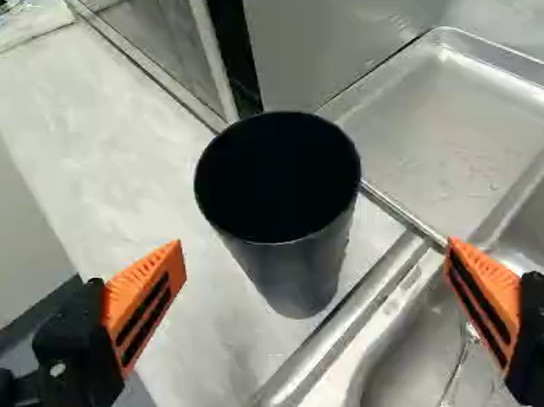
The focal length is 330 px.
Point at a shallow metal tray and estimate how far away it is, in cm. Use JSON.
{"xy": [461, 117], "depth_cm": 41.4}
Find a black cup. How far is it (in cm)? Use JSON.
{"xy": [278, 178], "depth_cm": 22.9}
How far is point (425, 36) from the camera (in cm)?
48.3
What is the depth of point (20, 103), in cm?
45.9
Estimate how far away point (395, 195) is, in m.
0.344
